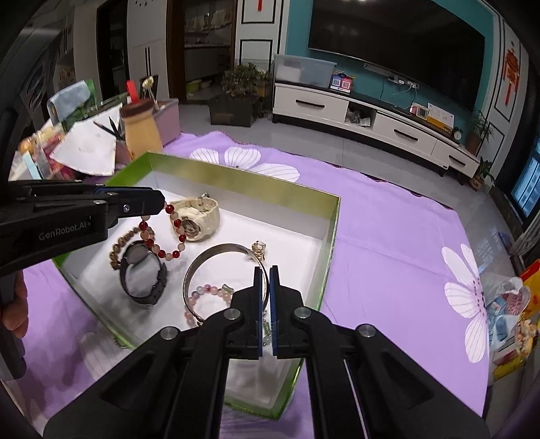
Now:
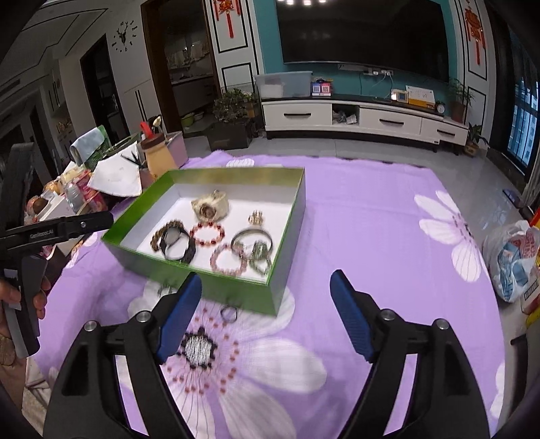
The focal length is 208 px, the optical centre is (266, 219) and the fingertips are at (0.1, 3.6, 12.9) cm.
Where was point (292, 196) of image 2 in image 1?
[313, 230]
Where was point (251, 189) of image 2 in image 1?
[254, 203]
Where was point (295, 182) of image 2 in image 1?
[321, 211]
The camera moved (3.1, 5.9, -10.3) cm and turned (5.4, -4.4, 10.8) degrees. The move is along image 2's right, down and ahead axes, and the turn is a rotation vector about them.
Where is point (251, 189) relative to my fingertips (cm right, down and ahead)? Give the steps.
Same point in image 1: (254, 203)
Lens distortion: small
Corrected for the turn = (254, 203) rotated by (-5.4, 4.4, -10.8) degrees = (269, 224)
Parallax in y = 224 - 189 = 35 px
Pixels from centre = 224 - 219 = 5 px
Depth = (focal length * move down - pixels from centre * move ahead) / parallax = (208 * 5.9 - 5 * (-10.3)) / 35 = (1227.2 - (-51.5)) / 35 = 1278.7 / 35 = 36.5 cm
Right of the camera ~ -2.8 cm
Down from the camera ~ -5.4 cm
Offset = (right, down, depth) - fingertips = (-2.8, -5.4, 36.5) - (0.1, 3.6, 12.9) = (-2.9, -9.0, 23.6) cm
Is that point where the fingertips would close? no
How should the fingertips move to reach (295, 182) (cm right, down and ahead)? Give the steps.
Same point in image 1: (321, 211)
Lens distortion: small
Corrected for the turn = (321, 211) rotated by (-5.4, 4.4, -10.8) degrees = (338, 219)
Parallax in x = 338 - 295 = 43 px
Pixels from centre = 338 - 266 = 72 px
Depth = (focal length * move right - pixels from centre * move ahead) / parallax = (208 * 3.1 - 72 * (-10.3)) / 43 = (644.8 - (-741.6)) / 43 = 1386.4 / 43 = 32.2 cm
Right of the camera ~ 4.5 cm
Down from the camera ~ -5.9 cm
Offset = (right, down, depth) - fingertips = (4.5, -5.9, 32.2) - (0.1, 3.6, 12.9) = (4.4, -9.5, 19.3) cm
Is that point where the fingertips would close? no
